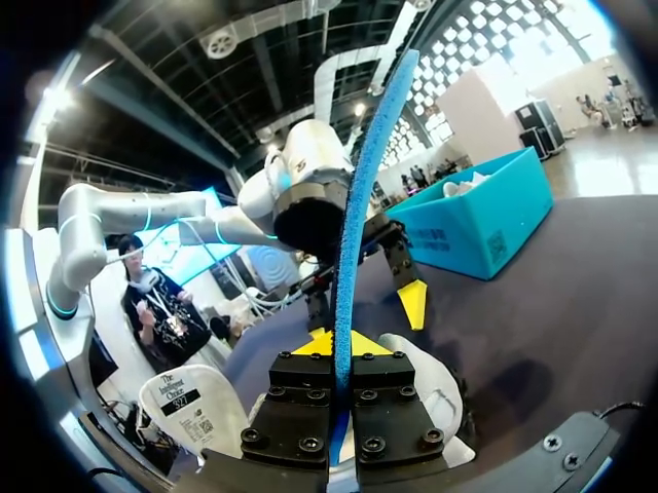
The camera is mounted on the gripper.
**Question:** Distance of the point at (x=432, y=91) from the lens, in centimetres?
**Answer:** ~484.9 cm.

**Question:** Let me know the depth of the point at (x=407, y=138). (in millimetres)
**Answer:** ~6632 mm.

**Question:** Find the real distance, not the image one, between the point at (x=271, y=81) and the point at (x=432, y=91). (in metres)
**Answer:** ~4.634 m.

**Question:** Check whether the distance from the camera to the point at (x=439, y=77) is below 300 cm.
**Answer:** No.

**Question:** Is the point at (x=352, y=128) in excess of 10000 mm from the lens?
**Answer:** No.

